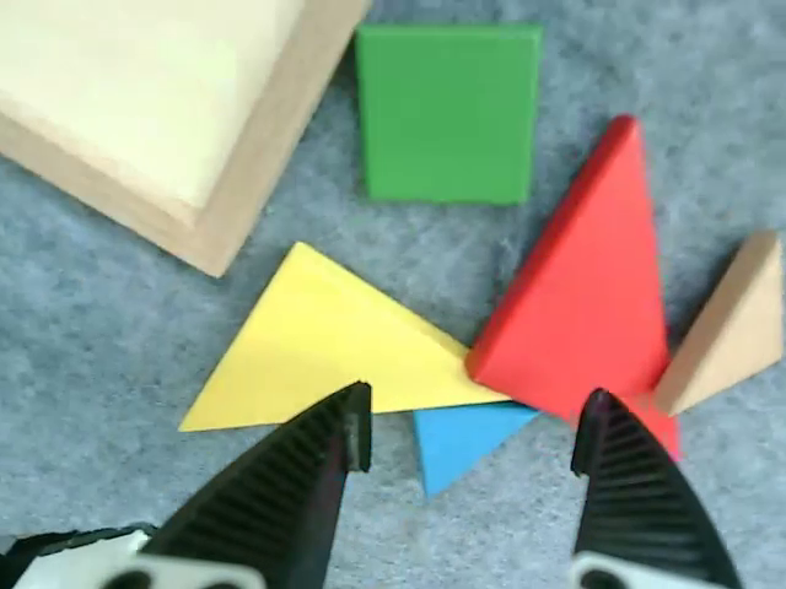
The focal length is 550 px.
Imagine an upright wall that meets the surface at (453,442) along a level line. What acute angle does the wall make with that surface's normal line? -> about 1 degree
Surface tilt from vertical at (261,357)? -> about 90 degrees
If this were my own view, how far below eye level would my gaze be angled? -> about 63 degrees
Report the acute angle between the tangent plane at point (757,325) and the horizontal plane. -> about 22 degrees
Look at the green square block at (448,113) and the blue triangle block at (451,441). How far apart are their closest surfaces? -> about 5 cm
